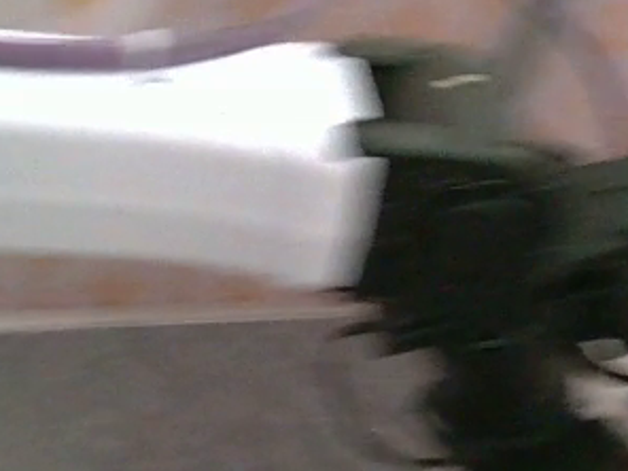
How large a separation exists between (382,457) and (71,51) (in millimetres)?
553

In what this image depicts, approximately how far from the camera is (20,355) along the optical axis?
0.693 m

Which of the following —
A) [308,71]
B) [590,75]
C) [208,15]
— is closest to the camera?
[308,71]

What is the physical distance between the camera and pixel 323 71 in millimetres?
261

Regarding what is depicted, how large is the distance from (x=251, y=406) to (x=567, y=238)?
1.621ft

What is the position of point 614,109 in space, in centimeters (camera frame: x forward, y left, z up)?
(71.5, -25.7, 10.7)

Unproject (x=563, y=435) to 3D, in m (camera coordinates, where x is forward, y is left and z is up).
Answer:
(0.344, -0.106, -0.085)

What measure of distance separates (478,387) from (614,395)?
8.7 cm

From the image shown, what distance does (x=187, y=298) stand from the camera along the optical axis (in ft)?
2.832

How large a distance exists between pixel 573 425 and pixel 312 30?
0.469m

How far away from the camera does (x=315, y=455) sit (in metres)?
0.700

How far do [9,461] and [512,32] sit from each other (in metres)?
0.571

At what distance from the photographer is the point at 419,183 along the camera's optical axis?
0.235 meters

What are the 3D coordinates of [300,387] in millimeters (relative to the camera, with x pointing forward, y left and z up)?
(758, 12, -140)

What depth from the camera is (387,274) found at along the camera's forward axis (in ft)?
0.827

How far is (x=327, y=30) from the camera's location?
730 mm

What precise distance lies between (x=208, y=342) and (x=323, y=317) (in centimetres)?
13.5

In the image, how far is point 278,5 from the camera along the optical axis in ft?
2.284

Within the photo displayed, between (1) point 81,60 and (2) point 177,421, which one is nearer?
(1) point 81,60

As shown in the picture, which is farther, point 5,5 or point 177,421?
point 177,421

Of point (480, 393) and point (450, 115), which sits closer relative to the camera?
point (450, 115)

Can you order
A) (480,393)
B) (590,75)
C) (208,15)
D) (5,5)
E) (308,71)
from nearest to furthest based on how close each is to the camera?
(308,71) → (480,393) → (5,5) → (208,15) → (590,75)

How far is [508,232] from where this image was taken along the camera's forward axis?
24.5 centimetres
